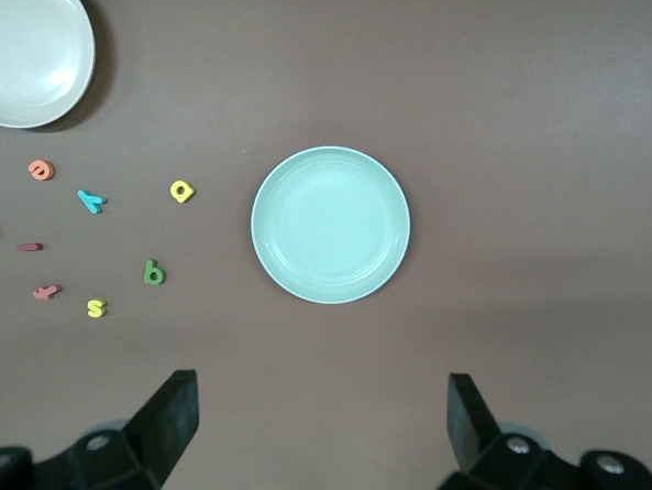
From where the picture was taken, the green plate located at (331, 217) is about 55.2 cm away.
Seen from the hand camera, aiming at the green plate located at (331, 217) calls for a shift up.
